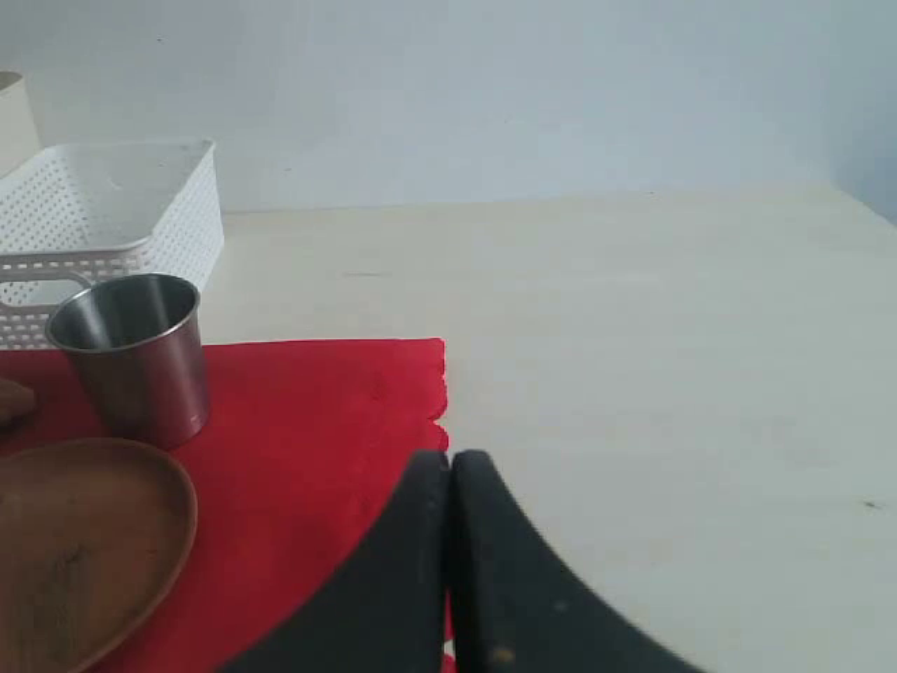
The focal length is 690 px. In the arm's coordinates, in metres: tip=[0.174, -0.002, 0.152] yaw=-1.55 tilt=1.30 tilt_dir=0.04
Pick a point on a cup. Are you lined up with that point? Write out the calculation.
Cup: at (133, 355)
Where the gripper would land if lowered vertically: below the picture
Offset right in the picture ~ -0.162 m
Offset up in the picture ~ 0.192 m
Picture right, in the arm's axes = (cos(yaw), sin(yaw)) = (cos(-1.55), sin(-1.55)) = (0.021, -1.000)
Picture up, in the arm's axes = (-sin(yaw), cos(yaw)) = (1.000, 0.021)
Move = offset right * picture right + offset up * picture up = -0.162 * (0.021, -1.000) + 0.192 * (1.000, 0.021) = (0.189, 0.166) m
New position = tip + move = (0.174, -0.002) + (0.189, 0.166) = (0.363, 0.164) m
Distance to move = sqrt(0.189**2 + 0.166**2) = 0.252 m
Lined up (within 0.02 m)? 0.252 >= 0.02, so no
